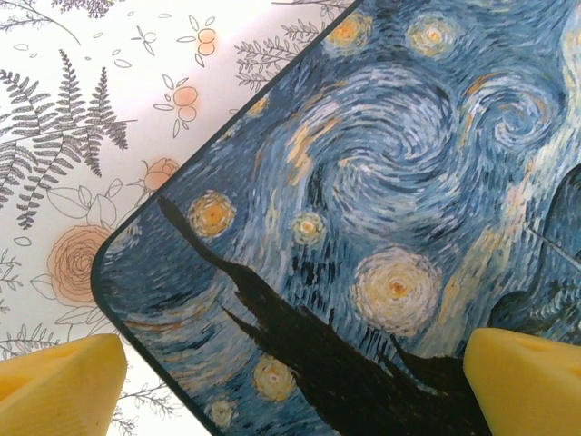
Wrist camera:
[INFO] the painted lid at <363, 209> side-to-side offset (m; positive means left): -0.017
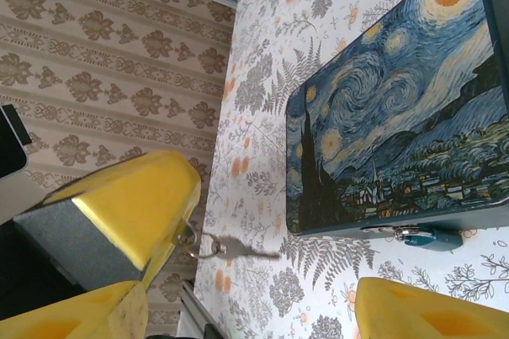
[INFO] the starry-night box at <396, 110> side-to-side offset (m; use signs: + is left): -0.083
